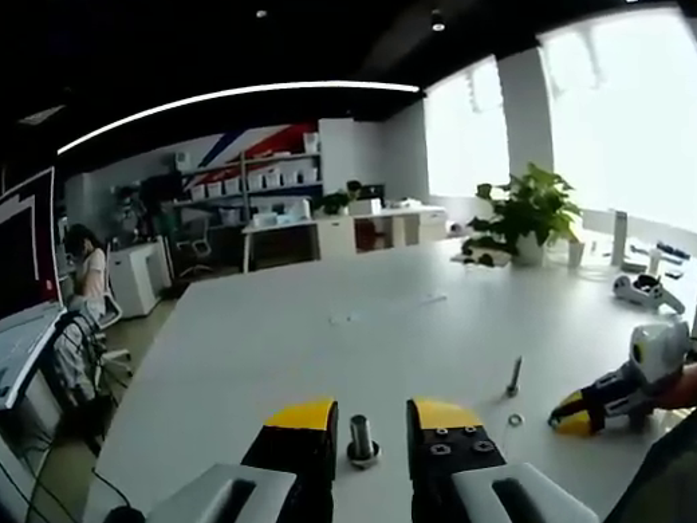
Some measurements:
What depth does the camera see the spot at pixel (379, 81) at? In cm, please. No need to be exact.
377 centimeters

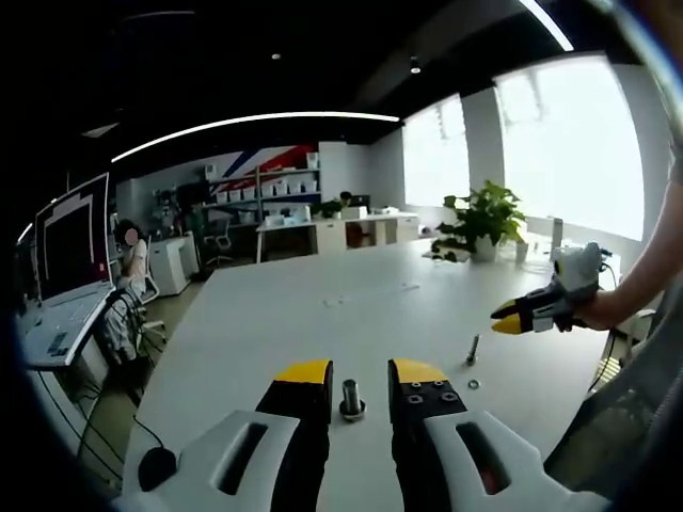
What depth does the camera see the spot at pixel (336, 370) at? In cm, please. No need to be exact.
35 centimeters

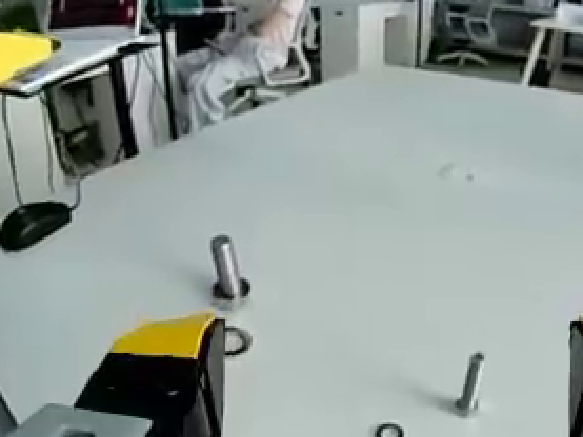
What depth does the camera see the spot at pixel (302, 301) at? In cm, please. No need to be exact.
39 centimeters

